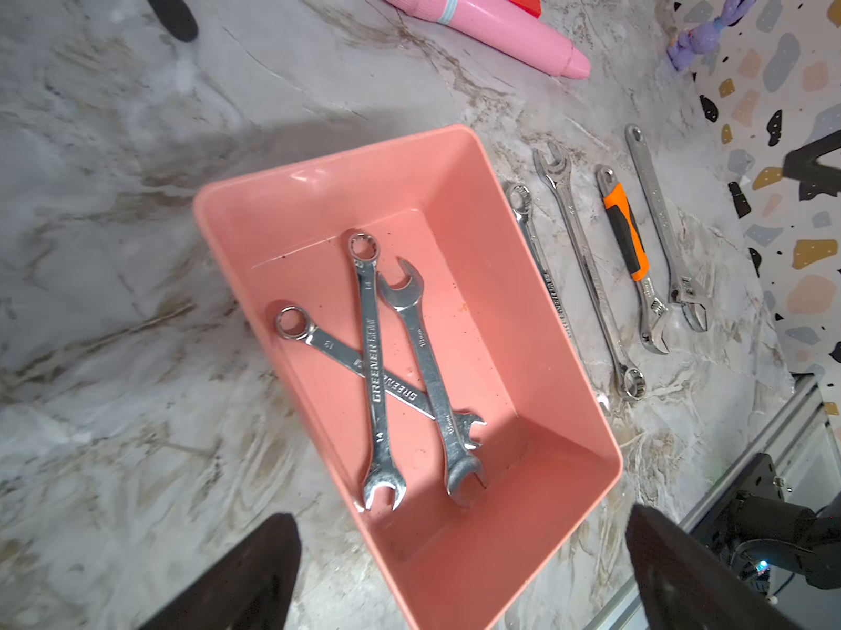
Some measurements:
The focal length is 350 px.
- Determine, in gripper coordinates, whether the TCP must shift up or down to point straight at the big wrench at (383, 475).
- down
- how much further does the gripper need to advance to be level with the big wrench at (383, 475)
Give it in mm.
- around 103 millimeters
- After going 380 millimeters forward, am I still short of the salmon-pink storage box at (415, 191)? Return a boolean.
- false
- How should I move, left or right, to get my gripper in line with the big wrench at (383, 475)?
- left
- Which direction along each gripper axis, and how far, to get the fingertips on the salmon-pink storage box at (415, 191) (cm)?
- 3.5 centimeters left, then 5.4 centimeters up, then 20.2 centimeters forward
